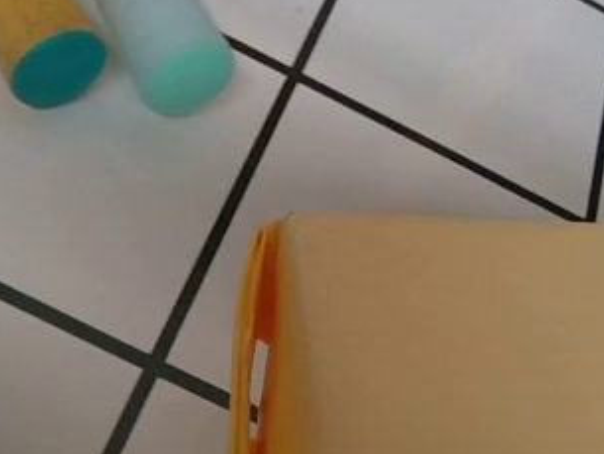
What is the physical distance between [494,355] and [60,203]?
14.4 centimetres

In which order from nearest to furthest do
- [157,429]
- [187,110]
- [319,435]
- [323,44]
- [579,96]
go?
1. [319,435]
2. [157,429]
3. [187,110]
4. [323,44]
5. [579,96]

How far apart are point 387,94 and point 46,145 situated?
4.06 inches

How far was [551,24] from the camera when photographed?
0.285m

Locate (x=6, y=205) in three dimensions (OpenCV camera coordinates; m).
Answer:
(-0.070, -0.005, 0.181)

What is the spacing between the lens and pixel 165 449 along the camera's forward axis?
166 mm

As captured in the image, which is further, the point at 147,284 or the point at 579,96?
the point at 579,96

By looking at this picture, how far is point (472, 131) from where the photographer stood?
0.246m

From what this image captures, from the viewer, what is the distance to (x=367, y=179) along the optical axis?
22.3 cm

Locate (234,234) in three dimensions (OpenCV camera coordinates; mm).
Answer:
(-17, 2, 199)

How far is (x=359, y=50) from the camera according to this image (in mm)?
247

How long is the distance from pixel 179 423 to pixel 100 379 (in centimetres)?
2.0

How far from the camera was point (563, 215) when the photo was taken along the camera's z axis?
0.242 metres

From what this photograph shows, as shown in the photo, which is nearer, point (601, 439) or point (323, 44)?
point (601, 439)

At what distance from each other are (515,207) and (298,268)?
0.578ft

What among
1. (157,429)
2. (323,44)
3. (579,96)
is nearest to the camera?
(157,429)

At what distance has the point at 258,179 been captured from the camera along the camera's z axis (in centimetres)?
21.0

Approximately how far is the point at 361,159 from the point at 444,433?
17.0cm

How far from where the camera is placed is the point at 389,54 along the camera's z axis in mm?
250

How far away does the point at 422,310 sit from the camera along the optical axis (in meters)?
0.068

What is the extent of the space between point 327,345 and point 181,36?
0.140 m

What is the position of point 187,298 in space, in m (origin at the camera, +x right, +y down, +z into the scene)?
(-0.028, 0.017, 0.186)

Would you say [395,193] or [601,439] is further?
[395,193]
